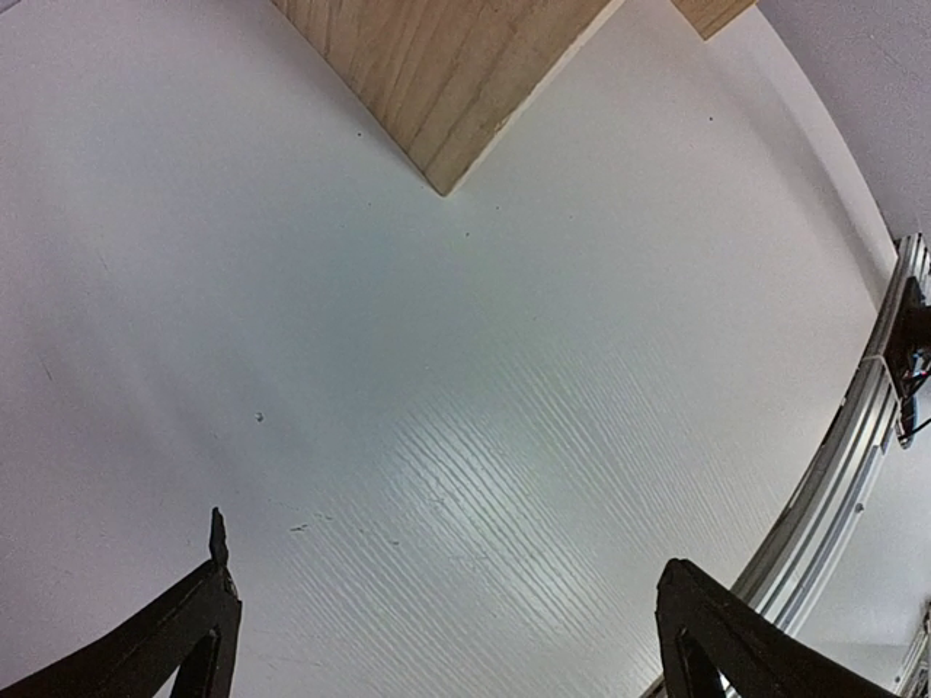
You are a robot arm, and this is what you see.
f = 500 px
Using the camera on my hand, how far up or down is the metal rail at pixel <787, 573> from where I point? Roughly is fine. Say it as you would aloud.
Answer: ten inches down
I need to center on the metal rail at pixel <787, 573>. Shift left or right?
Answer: right
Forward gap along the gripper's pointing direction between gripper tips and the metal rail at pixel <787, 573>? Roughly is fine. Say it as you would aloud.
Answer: six inches
